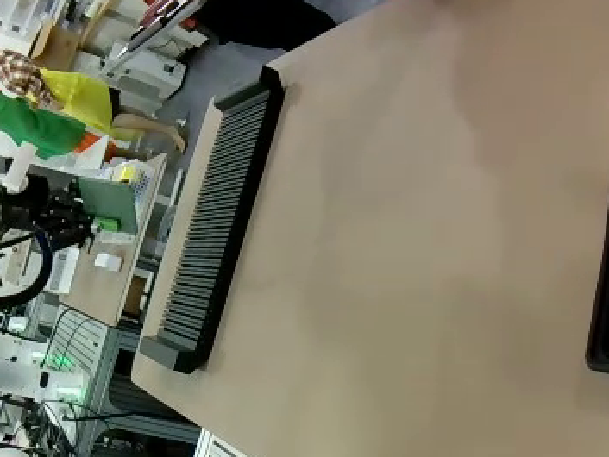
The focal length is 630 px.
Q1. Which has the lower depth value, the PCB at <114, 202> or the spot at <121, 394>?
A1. the PCB at <114, 202>

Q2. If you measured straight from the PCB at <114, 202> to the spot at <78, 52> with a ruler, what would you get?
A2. 445.2 centimeters

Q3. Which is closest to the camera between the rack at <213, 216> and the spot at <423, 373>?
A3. the spot at <423, 373>

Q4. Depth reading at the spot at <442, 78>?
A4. 63.9 centimeters

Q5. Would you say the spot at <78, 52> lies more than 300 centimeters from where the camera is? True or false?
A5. true

